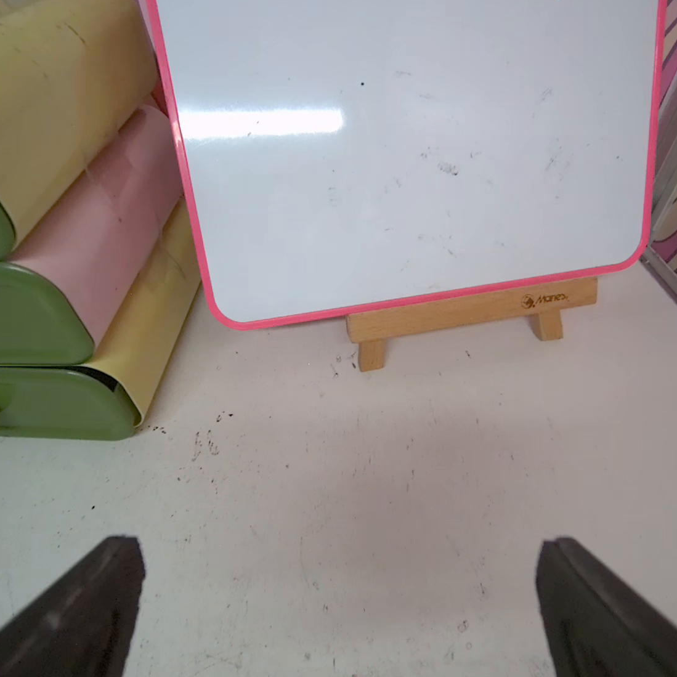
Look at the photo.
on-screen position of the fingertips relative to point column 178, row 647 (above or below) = above
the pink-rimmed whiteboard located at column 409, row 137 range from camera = 0.29 metres
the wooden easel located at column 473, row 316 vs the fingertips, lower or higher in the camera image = higher
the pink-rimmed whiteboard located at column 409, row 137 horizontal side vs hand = right
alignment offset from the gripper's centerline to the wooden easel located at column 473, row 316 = right 0.09 metres, then down 0.04 metres
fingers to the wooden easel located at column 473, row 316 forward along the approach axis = 0.22 metres
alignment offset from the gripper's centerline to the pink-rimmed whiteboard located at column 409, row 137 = right 0.04 metres, then up 0.07 metres
